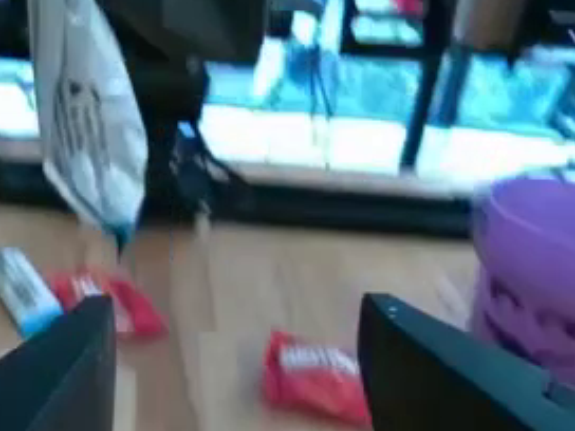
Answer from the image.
[request] i need the depth for the spot at pixel (396,53)
1. 65 mm
2. 226 mm
3. 122 mm
[reply] 2. 226 mm
[request] i need the depth for the spot at pixel (227,212)
1. 4814 mm
2. 645 mm
3. 2463 mm
4. 1260 mm
[reply] 2. 645 mm
[request] i need the depth for the spot at pixel (527,123)
1. 1343 mm
2. 2226 mm
3. 3691 mm
[reply] 3. 3691 mm
[request] i need the depth for the spot at pixel (326,108)
1. 596 mm
2. 1099 mm
3. 3738 mm
4. 2027 mm
[reply] 3. 3738 mm
[request] i need the depth for the spot at pixel (182,326)
1. 489 mm
2. 1445 mm
3. 840 mm
4. 284 mm
[reply] 1. 489 mm
[request] i need the depth for the spot at pixel (3,385)
1. 70 mm
2. 147 mm
[reply] 1. 70 mm
[request] Kindly provide the distance between the spot at pixel (326,108) and the spot at pixel (3,385).
1. 3722 mm
2. 7888 mm
[reply] 1. 3722 mm
